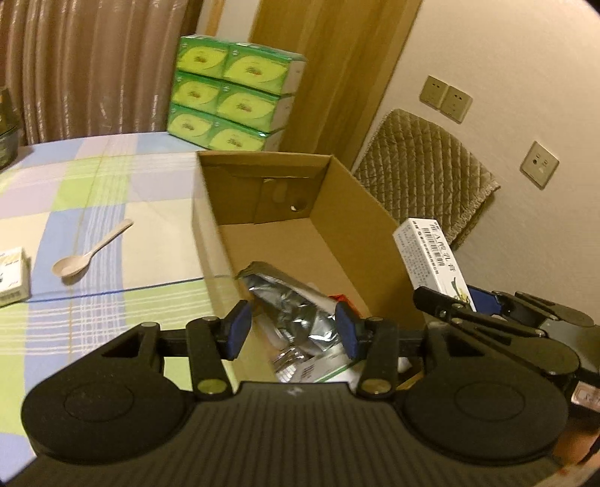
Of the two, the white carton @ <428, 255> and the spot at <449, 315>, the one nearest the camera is the spot at <449, 315>.
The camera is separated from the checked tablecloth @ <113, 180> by 0.42m.
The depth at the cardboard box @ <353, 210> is 0.39m.
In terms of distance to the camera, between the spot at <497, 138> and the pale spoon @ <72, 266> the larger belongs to the spot at <497, 138>.
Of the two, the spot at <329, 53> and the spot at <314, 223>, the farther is the spot at <329, 53>.
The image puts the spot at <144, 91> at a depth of 1.12m.
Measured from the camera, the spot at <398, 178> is 0.77m away.
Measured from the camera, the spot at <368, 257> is 0.38m away.
